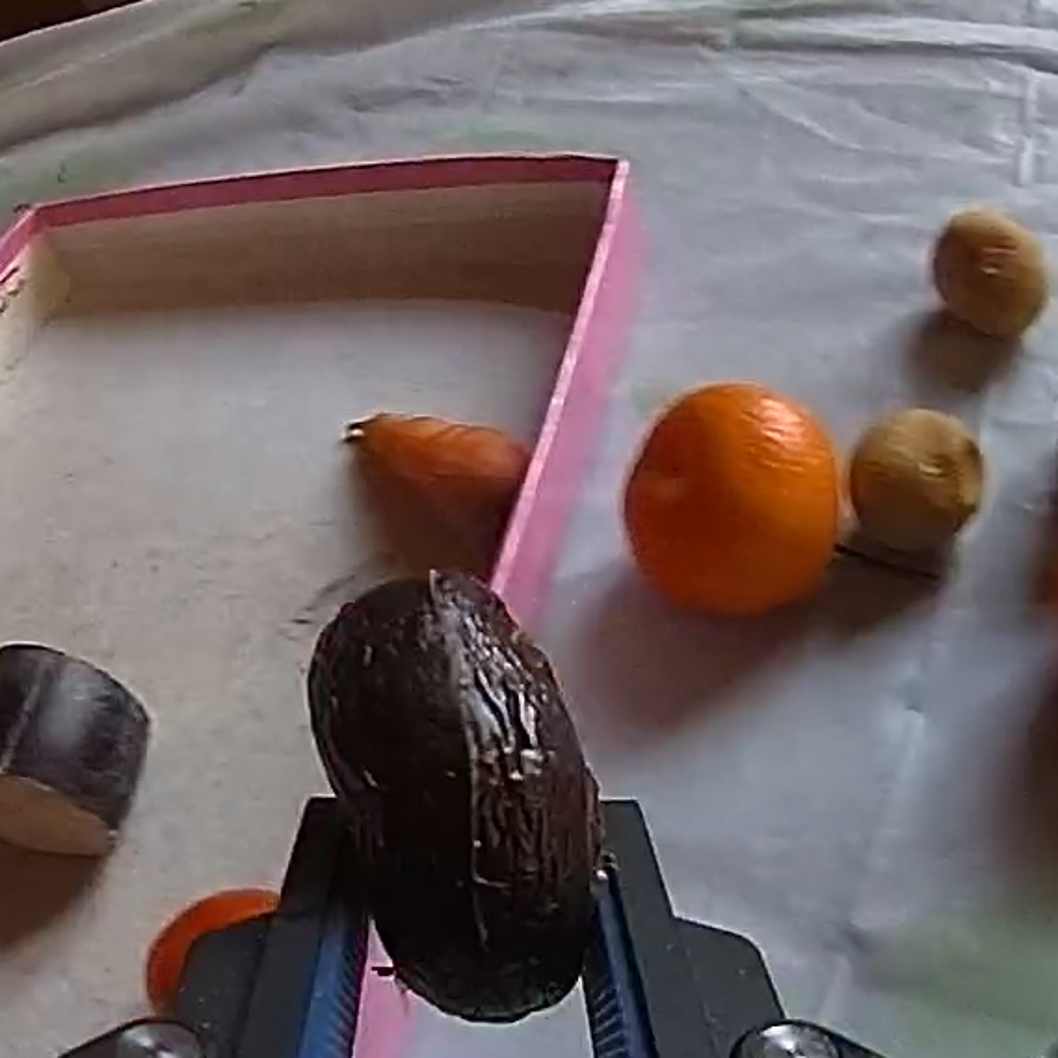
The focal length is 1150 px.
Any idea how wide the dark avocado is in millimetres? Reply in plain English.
22 mm or so.
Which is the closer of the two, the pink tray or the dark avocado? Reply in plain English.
Going with the dark avocado.
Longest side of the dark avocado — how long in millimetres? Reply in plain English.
I'd put the dark avocado at 43 mm.
